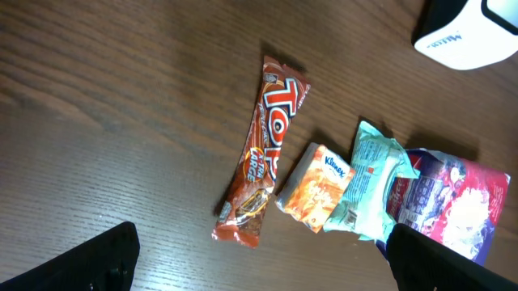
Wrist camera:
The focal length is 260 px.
Gripper needs to face the red snack packet near <285, 88>. What's the shift across and up/down?
=> right: 2.1 centimetres; up: 1.7 centimetres
Sideways distance, fingertips to the orange packet near <317, 183>?
=> right: 5.3 centimetres
How far must the end effector move forward until its tips are level with the orange packet near <317, 183>?
=> roughly 13.4 centimetres
